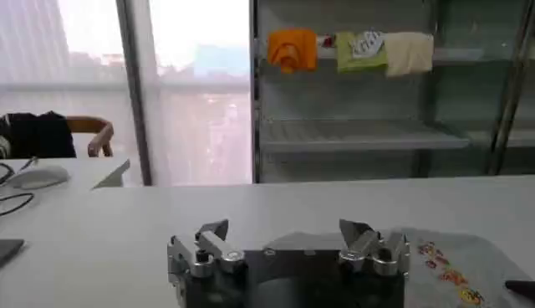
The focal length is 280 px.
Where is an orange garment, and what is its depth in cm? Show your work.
Position in the image: (292, 49)
Edge pixels: (267, 51), (316, 51)
Apparent size = 316 - 267 = 49 px
Real size ~ 18.2 cm
Depth = focal length * real size / apparent size = 280 * 18.2 / 49 = 104.0 cm
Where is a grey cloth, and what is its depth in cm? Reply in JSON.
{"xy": [474, 257], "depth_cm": 34.8}
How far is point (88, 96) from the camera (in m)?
1.666
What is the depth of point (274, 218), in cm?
46.5
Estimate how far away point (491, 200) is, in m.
0.526
